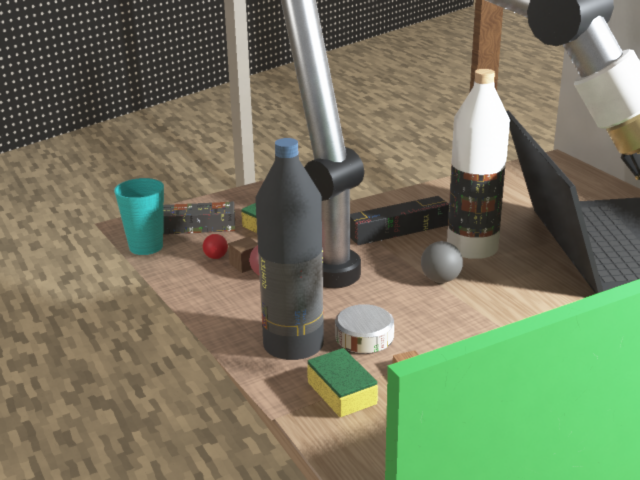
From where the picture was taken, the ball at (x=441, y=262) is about one hundred forty-two centimetres away.
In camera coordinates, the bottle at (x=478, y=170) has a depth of one hundred forty-six centimetres.
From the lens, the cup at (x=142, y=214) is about one hundred fifty-two centimetres away.
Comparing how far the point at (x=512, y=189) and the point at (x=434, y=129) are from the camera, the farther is the point at (x=434, y=129).
